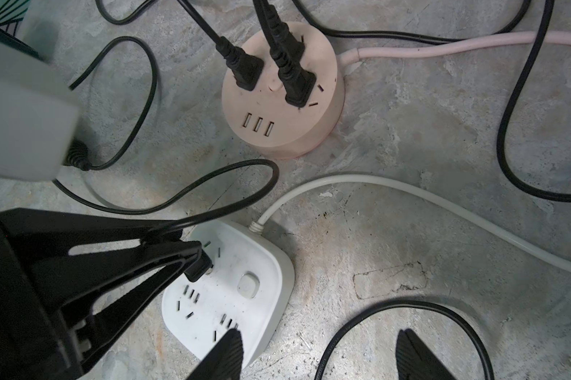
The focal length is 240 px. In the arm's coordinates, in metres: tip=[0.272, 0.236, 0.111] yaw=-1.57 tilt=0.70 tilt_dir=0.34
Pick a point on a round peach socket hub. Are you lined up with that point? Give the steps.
Round peach socket hub: pixel (284, 130)
Spot straight below the gripper: (352, 298)
Error right in the picture: about -0.050 m
Error up in the picture: about 0.127 m
Picture right, in the arm's axes = (cos(yaw), sin(yaw)) = (cos(-1.57), sin(-1.57)) = (0.001, -1.000)
Picture up, in the arm's axes = (-sin(yaw), cos(yaw)) = (1.000, 0.001)
Move = error right * picture right + error up * picture up = -0.050 * (0.001, -1.000) + 0.127 * (1.000, 0.001) = (0.127, 0.050) m
New position = tip + move = (0.272, 0.236) + (0.127, 0.050) = (0.399, 0.286) m
Length of the move = sqrt(0.127^2 + 0.050^2) = 0.136 m
Lined up (within 0.02 m)? 0.136 >= 0.02, so no
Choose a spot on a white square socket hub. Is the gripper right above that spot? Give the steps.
White square socket hub: pixel (238, 297)
Spot straight below the gripper: (352, 298)
Error right in the picture: about -0.086 m
Error up in the picture: about 0.001 m
Picture right, in the arm's axes = (cos(yaw), sin(yaw)) = (cos(-1.57), sin(-1.57)) = (0.001, -1.000)
Picture up, in the arm's axes = (-sin(yaw), cos(yaw)) = (1.000, 0.001)
Move = error right * picture right + error up * picture up = -0.086 * (0.001, -1.000) + 0.001 * (1.000, 0.001) = (0.001, 0.086) m
New position = tip + move = (0.272, 0.236) + (0.001, 0.086) = (0.273, 0.322) m
Length of the move = sqrt(0.001^2 + 0.086^2) = 0.086 m
Lined up (within 0.02 m)? 0.086 >= 0.02, so no
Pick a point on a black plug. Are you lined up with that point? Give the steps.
Black plug: pixel (245, 65)
Spot straight below the gripper: (352, 298)
Error right in the picture: about -0.078 m
Error up in the picture: about 0.174 m
Picture right, in the arm's axes = (cos(yaw), sin(yaw)) = (cos(-1.57), sin(-1.57)) = (0.001, -1.000)
Picture up, in the arm's axes = (-sin(yaw), cos(yaw)) = (1.000, 0.001)
Move = error right * picture right + error up * picture up = -0.078 * (0.001, -1.000) + 0.174 * (1.000, 0.001) = (0.174, 0.078) m
New position = tip + move = (0.272, 0.236) + (0.174, 0.078) = (0.446, 0.314) m
Length of the move = sqrt(0.174^2 + 0.078^2) = 0.191 m
Lined up (within 0.02 m)? 0.191 >= 0.02, so no
